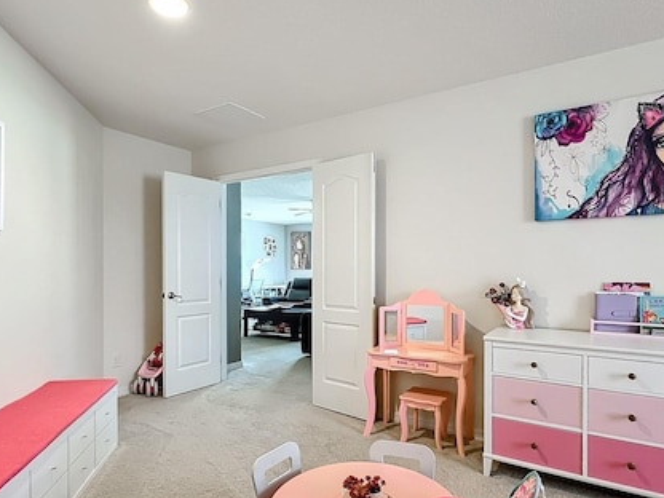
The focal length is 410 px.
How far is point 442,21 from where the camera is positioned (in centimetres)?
235

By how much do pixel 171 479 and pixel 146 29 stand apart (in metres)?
2.62

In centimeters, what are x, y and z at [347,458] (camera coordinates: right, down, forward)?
(10, 141, 269)

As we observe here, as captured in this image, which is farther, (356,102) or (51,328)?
(356,102)

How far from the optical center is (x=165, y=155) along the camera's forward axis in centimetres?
463

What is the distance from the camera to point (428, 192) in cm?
329

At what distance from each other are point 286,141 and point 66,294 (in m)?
2.34

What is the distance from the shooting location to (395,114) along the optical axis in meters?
3.48

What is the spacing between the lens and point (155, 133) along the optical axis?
168 inches

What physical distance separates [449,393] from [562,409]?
96cm

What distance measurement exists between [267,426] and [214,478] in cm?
82

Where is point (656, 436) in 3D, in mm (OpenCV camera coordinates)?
(1613, 937, 1995)

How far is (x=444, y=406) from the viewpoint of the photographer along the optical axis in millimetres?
2921

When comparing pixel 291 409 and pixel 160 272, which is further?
pixel 160 272

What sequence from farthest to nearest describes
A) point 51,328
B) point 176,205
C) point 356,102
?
1. point 176,205
2. point 356,102
3. point 51,328

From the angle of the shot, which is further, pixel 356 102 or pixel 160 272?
pixel 160 272

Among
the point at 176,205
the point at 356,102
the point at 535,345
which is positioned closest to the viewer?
the point at 535,345

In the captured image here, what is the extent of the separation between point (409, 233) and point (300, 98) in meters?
1.40

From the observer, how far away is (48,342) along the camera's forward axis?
2843mm

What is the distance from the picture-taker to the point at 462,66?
2.85 m

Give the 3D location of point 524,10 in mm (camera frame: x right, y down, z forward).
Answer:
(1010, -1245, 2239)

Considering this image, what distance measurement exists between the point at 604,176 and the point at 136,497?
11.0 feet

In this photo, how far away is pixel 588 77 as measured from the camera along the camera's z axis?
2710 mm
